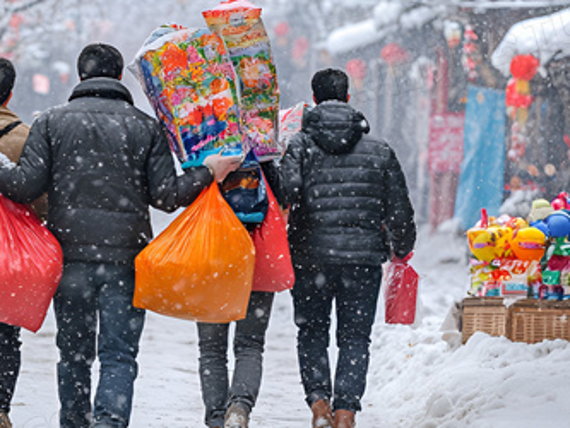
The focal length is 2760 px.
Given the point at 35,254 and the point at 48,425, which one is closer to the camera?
the point at 35,254

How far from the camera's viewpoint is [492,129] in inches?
1801

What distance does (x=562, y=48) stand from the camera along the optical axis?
96.7 ft

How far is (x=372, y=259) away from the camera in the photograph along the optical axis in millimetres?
14829

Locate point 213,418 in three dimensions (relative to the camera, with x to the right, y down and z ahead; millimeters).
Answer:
(-385, 1095, 14773)

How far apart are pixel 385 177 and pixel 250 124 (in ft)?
4.64

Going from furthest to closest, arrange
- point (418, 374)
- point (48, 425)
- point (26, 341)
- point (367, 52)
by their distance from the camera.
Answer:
1. point (367, 52)
2. point (26, 341)
3. point (418, 374)
4. point (48, 425)

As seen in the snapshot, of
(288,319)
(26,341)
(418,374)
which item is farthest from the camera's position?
(288,319)

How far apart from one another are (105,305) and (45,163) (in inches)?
30.0

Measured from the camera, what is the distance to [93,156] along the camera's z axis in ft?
44.3

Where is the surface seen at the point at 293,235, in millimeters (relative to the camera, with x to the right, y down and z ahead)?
(47, 118, 15269)

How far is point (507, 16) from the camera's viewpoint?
140 feet

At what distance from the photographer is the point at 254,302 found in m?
14.6

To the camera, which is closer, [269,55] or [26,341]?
[269,55]

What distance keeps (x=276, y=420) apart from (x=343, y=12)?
5158 centimetres

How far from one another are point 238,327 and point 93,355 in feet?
4.06

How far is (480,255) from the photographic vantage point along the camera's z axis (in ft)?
64.4

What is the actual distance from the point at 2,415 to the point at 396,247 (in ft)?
8.52

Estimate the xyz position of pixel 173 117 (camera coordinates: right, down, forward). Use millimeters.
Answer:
(-561, -488, 13898)

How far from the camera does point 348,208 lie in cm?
1492

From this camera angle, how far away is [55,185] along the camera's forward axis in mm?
13630

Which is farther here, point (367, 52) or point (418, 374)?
point (367, 52)

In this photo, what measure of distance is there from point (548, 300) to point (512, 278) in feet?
1.40
